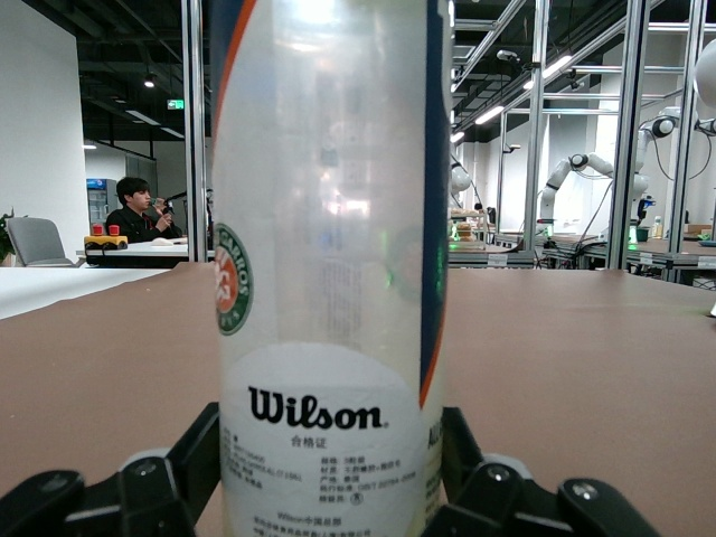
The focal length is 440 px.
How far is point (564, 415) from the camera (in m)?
0.307
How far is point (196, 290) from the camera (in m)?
0.782
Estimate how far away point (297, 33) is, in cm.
10.0
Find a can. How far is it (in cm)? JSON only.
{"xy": [331, 97], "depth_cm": 10.2}
